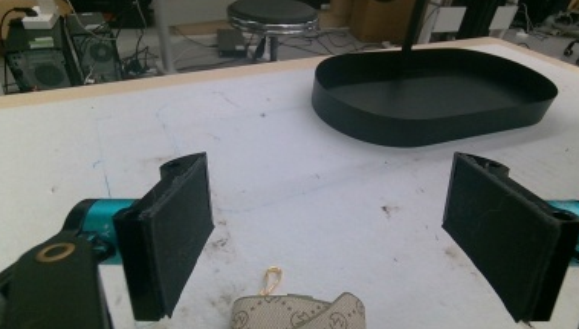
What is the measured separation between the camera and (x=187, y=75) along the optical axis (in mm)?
396

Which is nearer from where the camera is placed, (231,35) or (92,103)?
(92,103)

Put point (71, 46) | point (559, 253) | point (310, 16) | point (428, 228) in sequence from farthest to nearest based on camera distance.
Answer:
point (71, 46) > point (310, 16) > point (428, 228) > point (559, 253)

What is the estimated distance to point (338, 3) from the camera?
8.916 ft

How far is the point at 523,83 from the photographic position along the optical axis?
413mm

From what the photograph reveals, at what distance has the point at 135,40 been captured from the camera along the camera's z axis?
2.107 metres

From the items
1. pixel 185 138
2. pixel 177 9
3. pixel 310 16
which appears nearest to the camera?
pixel 185 138

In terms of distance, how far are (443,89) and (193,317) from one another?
387 millimetres

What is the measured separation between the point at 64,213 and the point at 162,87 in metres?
0.187

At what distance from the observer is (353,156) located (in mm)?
288

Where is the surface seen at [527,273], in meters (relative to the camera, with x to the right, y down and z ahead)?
(0.052, 0.024, 0.070)

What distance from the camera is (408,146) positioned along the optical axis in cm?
30.3

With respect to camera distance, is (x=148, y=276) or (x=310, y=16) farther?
(x=310, y=16)

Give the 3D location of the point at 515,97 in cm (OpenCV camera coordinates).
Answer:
(28.6, -8.5, 41.0)

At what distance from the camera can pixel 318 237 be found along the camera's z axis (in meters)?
0.214

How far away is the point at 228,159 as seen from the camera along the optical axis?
0.895 feet

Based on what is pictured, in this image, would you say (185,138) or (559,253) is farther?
(185,138)

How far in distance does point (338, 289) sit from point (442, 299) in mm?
60

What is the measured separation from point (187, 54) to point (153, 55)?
11.84 inches

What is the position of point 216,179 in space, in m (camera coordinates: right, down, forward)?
(-0.055, 0.012, 0.253)

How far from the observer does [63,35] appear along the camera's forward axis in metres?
1.298

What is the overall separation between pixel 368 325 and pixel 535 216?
0.127 metres

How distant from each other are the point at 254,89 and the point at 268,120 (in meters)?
0.070
